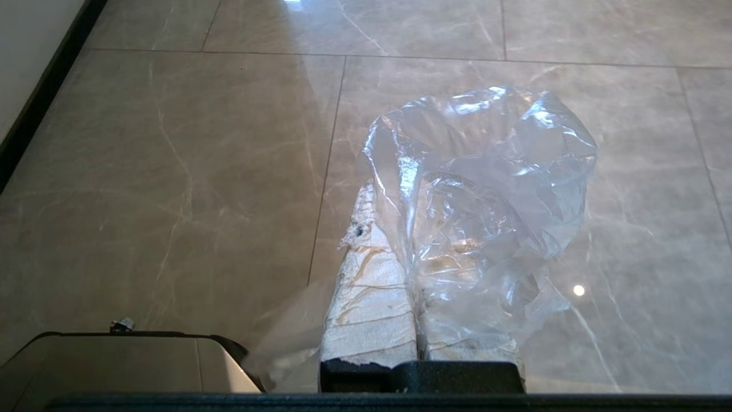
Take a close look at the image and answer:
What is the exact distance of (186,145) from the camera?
888 mm

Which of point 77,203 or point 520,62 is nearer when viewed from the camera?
point 77,203

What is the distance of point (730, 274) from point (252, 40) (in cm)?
122.1

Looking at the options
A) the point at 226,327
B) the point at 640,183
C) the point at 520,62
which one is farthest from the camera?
the point at 520,62

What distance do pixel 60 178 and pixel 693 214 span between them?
1.414 m

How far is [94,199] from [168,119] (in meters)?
0.257

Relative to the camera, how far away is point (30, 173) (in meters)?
0.882

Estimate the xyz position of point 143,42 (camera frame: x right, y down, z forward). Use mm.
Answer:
(-640, -475, 1044)

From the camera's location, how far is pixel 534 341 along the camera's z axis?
662 millimetres

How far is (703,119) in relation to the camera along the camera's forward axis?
83.5 cm

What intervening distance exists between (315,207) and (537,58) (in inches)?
26.84

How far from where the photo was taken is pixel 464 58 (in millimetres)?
946

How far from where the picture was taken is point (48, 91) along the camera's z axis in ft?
3.159

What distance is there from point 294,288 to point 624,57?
98.1 cm

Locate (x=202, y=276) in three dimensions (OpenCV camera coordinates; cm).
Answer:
(-33.6, 14.0, 75.1)

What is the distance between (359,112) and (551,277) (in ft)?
1.830

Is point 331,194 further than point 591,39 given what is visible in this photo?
No

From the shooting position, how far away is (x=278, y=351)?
0.682m

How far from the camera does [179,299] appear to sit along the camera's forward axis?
73.3 centimetres

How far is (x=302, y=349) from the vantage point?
0.682 metres

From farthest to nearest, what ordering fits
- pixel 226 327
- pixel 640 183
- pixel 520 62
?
1. pixel 520 62
2. pixel 640 183
3. pixel 226 327

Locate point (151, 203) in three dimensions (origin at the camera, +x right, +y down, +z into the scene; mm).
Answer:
(-486, -9, 828)
